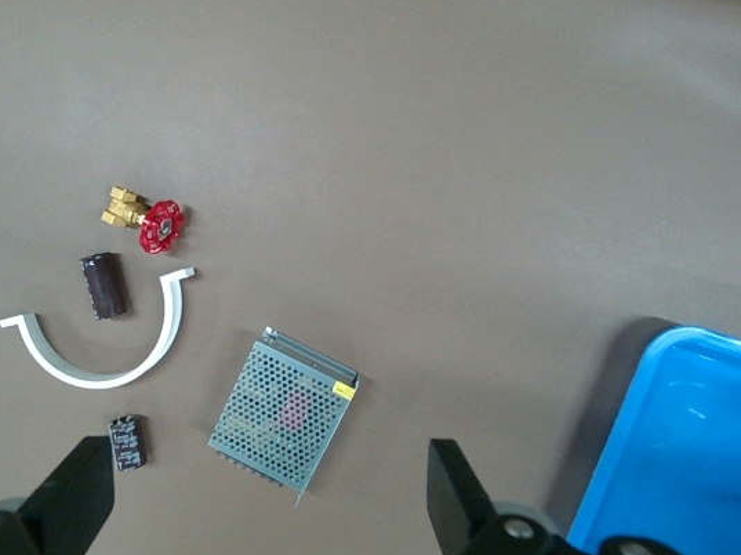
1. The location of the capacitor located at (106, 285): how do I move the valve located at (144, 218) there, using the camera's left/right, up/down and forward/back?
left: 0.045 meters / down: 0.059 meters / forward: 0.034 meters
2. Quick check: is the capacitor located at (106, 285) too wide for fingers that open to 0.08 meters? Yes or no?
no
